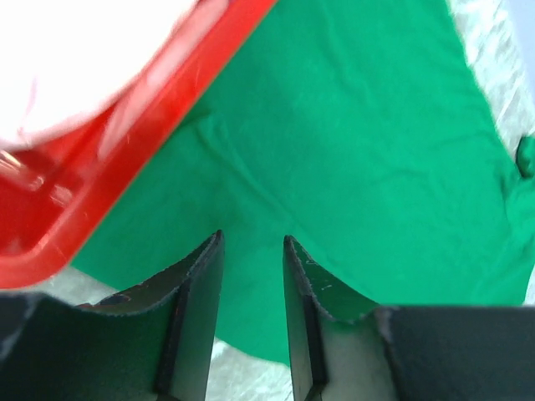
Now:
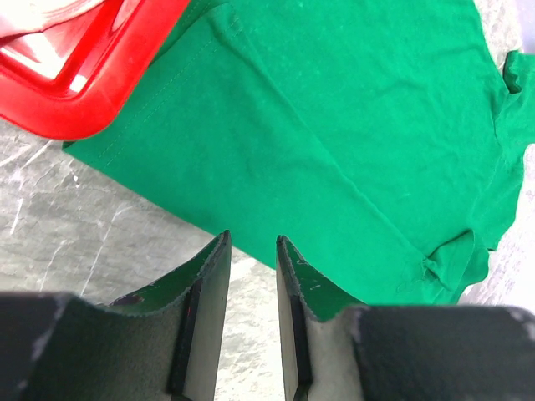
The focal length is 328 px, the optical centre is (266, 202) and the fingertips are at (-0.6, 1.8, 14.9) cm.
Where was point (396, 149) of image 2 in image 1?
[391, 233]
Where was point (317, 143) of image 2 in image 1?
[301, 233]
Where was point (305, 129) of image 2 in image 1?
[288, 221]
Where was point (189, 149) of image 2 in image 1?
[166, 244]
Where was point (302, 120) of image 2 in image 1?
[285, 213]
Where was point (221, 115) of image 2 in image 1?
[203, 210]
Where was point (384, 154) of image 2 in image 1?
[378, 238]
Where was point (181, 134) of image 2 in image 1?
[160, 231]
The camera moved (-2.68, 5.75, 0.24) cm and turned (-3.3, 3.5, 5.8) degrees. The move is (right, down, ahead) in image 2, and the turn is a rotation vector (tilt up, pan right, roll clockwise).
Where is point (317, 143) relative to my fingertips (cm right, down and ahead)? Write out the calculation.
Match in image 1: (301, 233)
Lens distortion: small
With the camera's turn undone = (301, 233) rotated by (3.3, -3.5, -5.8) degrees = (283, 211)
Disparity in y = 211 - 143 = 68 px
Pixels from centre = 211 - 202 = 9 px
Depth = (focal length * move down - pixels from centre * move ahead) / disparity = (328 * 5.75 - 9 * 0.24) / 68 = (1886 - 2.16) / 68 = 1883.84 / 68 = 27.7 cm
Right of the camera = (x - centre x) * depth / focal length = (317 - 266) * 27.7 / 328 = 4.3 cm
Down from the camera = (y - centre y) * depth / focal length = (143 - 202) * 27.7 / 328 = -5.0 cm
From the fingertips = (right, down, depth) - fingertips = (4.3, -5.0, 27.7) - (-0.6, 1.8, 14.9) = (4.9, -6.8, 12.8) cm
Between the fingers? no
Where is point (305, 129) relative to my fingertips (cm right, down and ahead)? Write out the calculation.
Match in image 1: (288, 221)
Lens distortion: small
With the camera's turn undone = (288, 221) rotated by (3.3, -3.5, -5.8) degrees = (269, 201)
Disparity in y = 201 - 129 = 72 px
Pixels from centre = 201 - 202 = -1 px
Depth = (focal length * move down - pixels from centre * move ahead) / disparity = (328 * 5.75 - (-1) * 0.24) / 72 = (1886 - (-0.24)) / 72 = 1886.24 / 72 = 26.2 cm
Right of the camera = (x - centre x) * depth / focal length = (305 - 266) * 26.2 / 328 = 3.1 cm
Down from the camera = (y - centre y) * depth / focal length = (129 - 202) * 26.2 / 328 = -5.8 cm
From the fingertips = (right, down, depth) - fingertips = (3.1, -5.8, 26.2) - (-0.6, 1.8, 14.9) = (3.7, -7.6, 11.3) cm
Between the fingers? no
